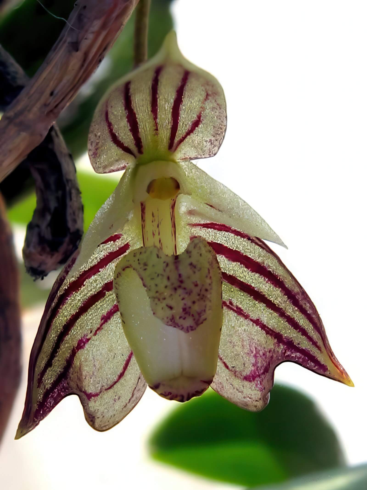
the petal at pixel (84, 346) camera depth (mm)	42
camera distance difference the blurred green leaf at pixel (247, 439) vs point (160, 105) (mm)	20
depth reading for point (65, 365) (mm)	41
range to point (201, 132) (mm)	41
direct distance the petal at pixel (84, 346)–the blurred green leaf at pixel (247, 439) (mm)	23
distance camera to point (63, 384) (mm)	41
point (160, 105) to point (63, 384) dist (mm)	17
